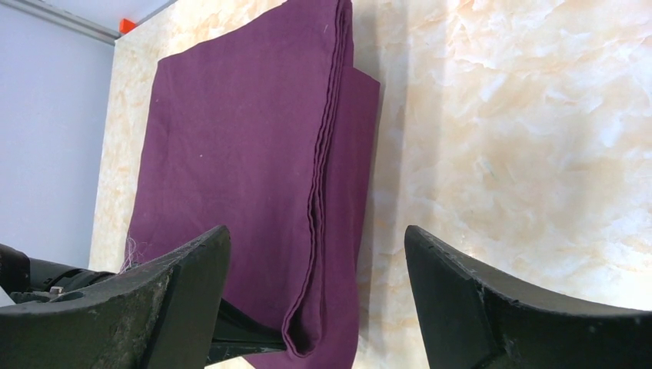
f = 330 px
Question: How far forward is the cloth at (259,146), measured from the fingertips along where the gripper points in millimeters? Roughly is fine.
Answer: 171 mm.

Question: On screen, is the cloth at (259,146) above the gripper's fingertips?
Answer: Yes.

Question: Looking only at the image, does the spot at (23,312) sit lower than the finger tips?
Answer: Yes.

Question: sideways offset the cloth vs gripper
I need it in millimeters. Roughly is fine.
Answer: 64 mm to the left.

